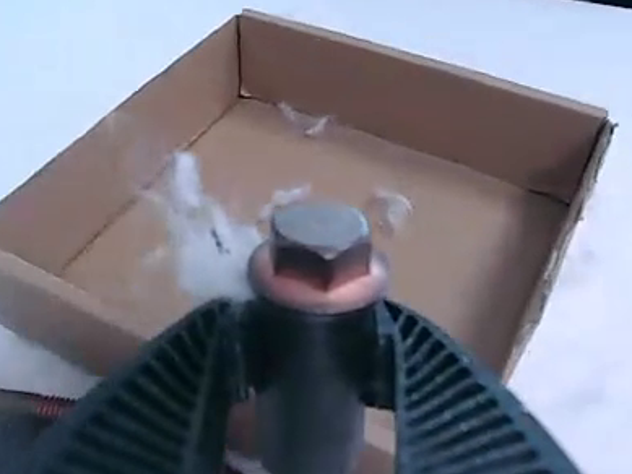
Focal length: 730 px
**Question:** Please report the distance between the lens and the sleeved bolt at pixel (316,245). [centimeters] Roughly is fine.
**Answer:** about 11 centimeters

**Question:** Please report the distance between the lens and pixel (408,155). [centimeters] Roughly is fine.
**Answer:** about 30 centimeters

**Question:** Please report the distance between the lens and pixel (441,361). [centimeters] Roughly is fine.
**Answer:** about 11 centimeters

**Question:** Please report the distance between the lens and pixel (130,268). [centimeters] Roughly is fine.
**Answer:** about 26 centimeters

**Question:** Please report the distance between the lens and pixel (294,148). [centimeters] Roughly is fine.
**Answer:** about 31 centimeters

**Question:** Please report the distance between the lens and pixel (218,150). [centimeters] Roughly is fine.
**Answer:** about 31 centimeters

